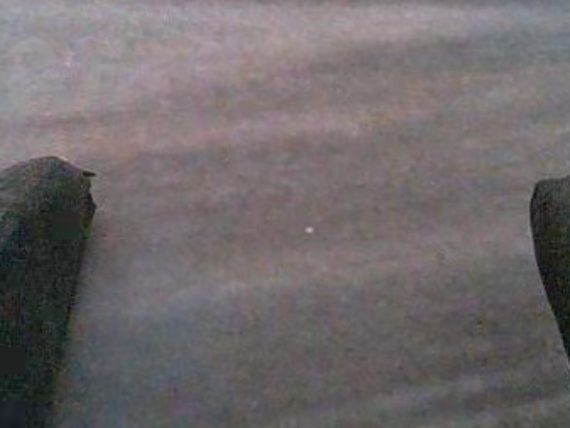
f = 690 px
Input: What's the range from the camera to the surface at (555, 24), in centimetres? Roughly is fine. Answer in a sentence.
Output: From the viewpoint of this photo, the surface at (555, 24) is 15 cm away.
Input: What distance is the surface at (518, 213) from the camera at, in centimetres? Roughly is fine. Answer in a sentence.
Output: Along the camera's viewing axis, the surface at (518, 213) is 11 cm out.
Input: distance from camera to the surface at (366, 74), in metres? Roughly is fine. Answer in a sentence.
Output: From where the picture was taken, the surface at (366, 74) is about 0.13 m away.
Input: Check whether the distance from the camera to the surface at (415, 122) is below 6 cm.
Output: No
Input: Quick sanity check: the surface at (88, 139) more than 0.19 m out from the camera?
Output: No
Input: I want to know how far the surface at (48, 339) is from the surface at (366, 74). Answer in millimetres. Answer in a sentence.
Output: As the crow flies, the surface at (48, 339) to the surface at (366, 74) is 74 mm.
